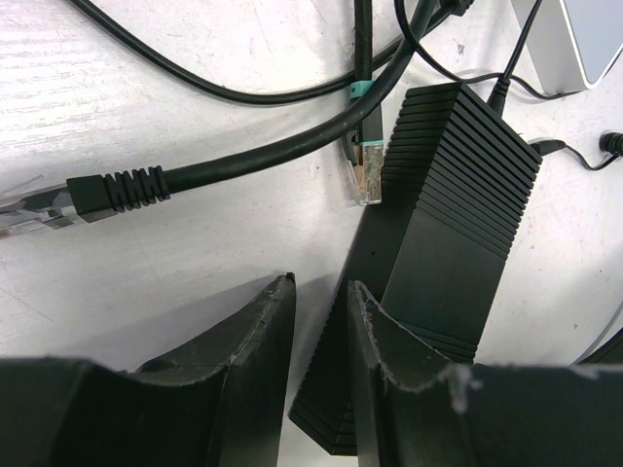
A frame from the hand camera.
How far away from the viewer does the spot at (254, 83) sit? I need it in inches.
5.4 in
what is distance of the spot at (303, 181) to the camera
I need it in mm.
151 mm
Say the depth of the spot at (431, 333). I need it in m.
0.160 m
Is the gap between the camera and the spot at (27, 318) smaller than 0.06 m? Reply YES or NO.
NO
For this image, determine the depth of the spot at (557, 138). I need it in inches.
9.4 in
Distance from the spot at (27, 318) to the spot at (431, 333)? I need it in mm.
131 mm
